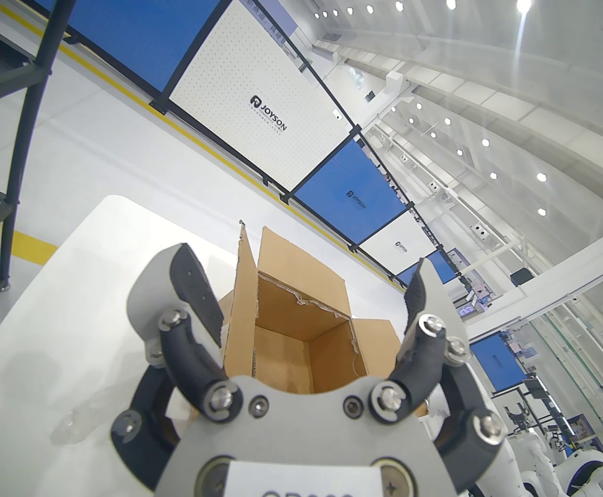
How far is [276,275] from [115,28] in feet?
7.897

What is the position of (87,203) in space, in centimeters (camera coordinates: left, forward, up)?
(105.0, 102.0, 22.0)

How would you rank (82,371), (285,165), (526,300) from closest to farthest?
(82,371) < (285,165) < (526,300)

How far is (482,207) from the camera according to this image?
19.511ft

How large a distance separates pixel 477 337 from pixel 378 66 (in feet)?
23.906

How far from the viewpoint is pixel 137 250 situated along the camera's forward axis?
17.06 inches

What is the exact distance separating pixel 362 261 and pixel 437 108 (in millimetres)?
5259

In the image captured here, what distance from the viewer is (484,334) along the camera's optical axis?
4777 millimetres

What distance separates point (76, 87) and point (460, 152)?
771.1cm

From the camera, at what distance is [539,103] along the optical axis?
408.3cm

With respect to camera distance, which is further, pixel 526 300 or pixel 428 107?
pixel 428 107

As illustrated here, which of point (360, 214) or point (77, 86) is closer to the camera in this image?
point (77, 86)

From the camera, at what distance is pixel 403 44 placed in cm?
553.9

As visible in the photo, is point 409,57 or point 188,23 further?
point 409,57

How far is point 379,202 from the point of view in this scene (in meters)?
3.040

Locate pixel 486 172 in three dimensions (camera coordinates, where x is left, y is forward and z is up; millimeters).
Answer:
(-4842, 5825, 2047)

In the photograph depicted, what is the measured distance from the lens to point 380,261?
4.007 m

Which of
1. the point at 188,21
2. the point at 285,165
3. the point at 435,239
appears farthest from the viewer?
the point at 435,239

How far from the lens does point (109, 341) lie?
1.050ft

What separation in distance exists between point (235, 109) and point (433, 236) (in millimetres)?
3289

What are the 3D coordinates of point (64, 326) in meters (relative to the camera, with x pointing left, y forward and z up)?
(0.336, 0.289, -0.108)

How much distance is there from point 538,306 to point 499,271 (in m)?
1.222

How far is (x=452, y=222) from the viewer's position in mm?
5970
